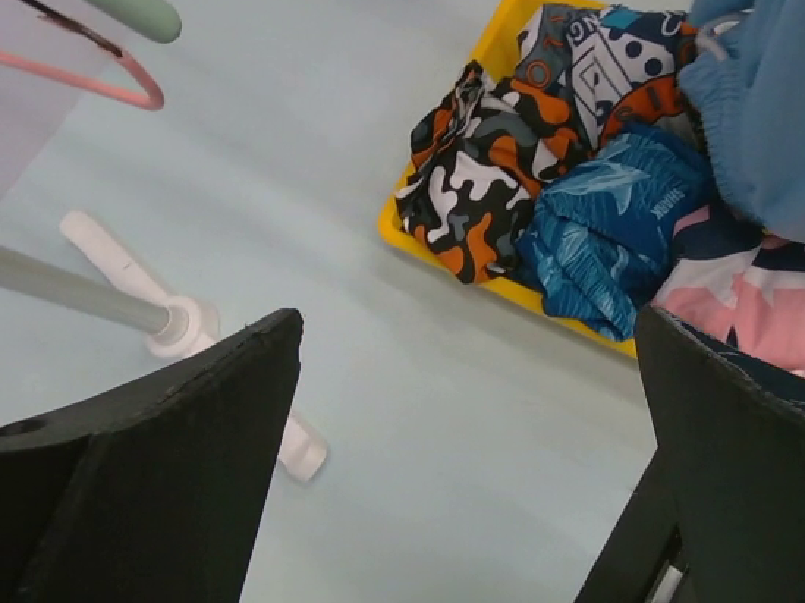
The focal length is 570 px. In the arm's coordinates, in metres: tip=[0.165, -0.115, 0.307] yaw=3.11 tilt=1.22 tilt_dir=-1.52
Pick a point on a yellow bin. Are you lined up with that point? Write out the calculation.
Yellow bin: at (496, 49)
Going straight down, the gripper lands at: (562, 406)
Gap right in the image: about -0.034 m
Gap up in the image: about 0.282 m
Image right, in the arm's axes = (cos(yaw), sin(yaw)) = (cos(3.11), sin(3.11)) = (-1.000, 0.032)
Image up, in the arm's axes = (-sin(yaw), cos(yaw)) = (-0.032, -1.000)
Move = gap right * image right + gap up * image up = -0.034 * (-1.000, 0.032) + 0.282 * (-0.032, -1.000) = (0.025, -0.283) m
Target = tip + move = (0.165, -0.115) + (0.025, -0.283) = (0.190, -0.398) m
Distance to move = sqrt(0.025^2 + (-0.283)^2) = 0.284 m
Lined up (within 0.02 m)? 0.284 >= 0.02, so no
